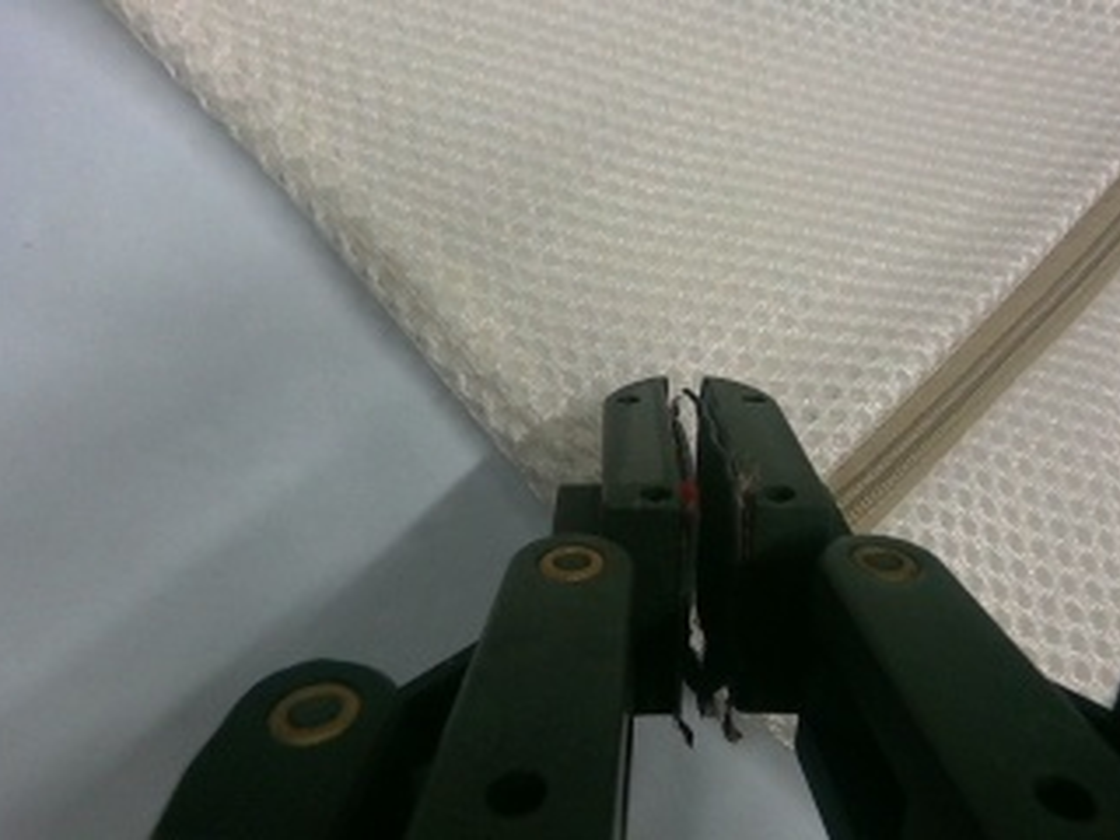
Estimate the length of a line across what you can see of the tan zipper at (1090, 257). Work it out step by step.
Physical span: about 1.1 cm
Edges: (1067, 236), (1108, 274)
Span in the image = sqrt((1108 - 1067)^2 + (274 - 236)^2) = 56 px
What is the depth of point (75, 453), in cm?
10.0
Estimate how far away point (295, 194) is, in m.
0.115
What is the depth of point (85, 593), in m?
0.096
